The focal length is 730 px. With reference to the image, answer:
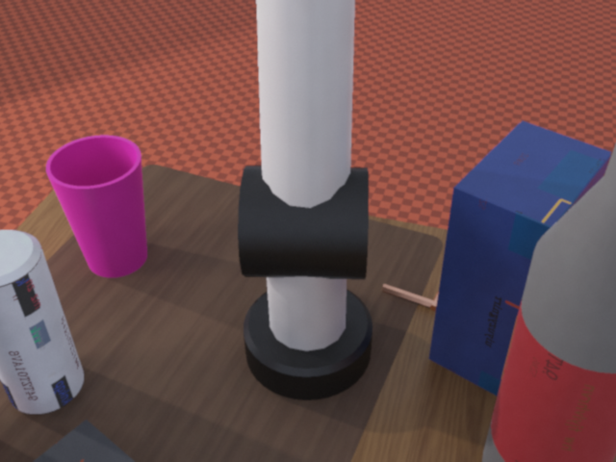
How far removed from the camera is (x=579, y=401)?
1.240 feet

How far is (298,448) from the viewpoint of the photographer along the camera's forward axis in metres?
0.50

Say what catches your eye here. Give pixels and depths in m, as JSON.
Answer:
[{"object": "cup", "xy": [106, 206], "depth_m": 0.573}, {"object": "can", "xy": [19, 320], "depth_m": 0.463}, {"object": "hex key", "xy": [411, 296], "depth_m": 0.602}, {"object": "bottle", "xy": [606, 281], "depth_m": 0.334}]

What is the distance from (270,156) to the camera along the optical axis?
17.38 inches

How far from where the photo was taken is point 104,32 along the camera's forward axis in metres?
2.40

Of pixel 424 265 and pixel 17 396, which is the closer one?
pixel 17 396

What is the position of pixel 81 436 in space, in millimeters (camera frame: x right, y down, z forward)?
(-151, 137, 494)

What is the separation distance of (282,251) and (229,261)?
20.3 cm

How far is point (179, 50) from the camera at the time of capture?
2.30 m

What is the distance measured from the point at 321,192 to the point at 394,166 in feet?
4.56

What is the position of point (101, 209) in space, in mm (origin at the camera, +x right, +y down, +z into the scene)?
(-160, -17, 574)

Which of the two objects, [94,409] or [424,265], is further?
[424,265]

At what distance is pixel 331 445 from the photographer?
50.4 centimetres

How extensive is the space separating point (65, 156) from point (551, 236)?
403 mm

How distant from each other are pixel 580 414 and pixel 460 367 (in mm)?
159

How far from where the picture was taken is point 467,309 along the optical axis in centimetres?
50.2

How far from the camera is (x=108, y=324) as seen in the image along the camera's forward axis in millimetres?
592

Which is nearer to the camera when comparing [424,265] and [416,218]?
[424,265]
